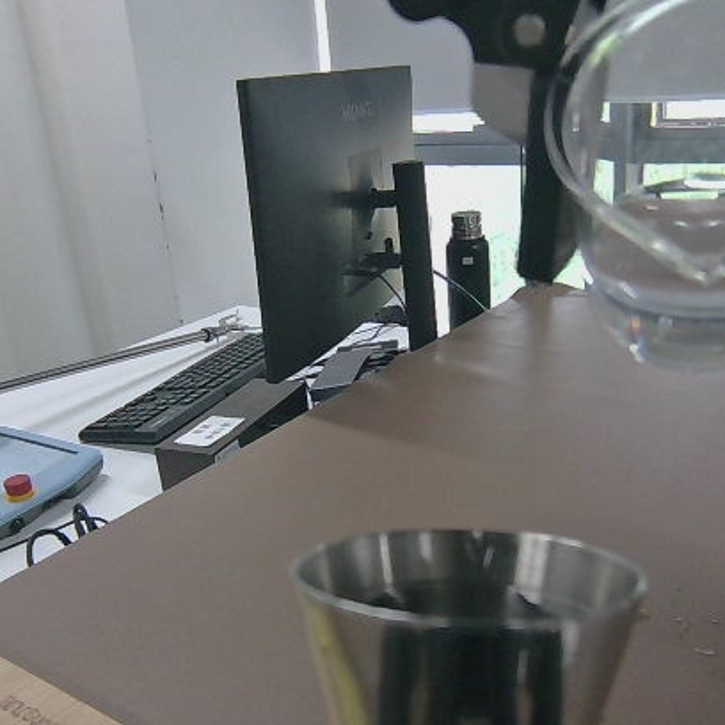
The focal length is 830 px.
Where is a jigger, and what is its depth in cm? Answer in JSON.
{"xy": [466, 647], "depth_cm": 8.9}
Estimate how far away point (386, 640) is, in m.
0.09
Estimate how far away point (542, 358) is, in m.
1.02
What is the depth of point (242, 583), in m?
0.62
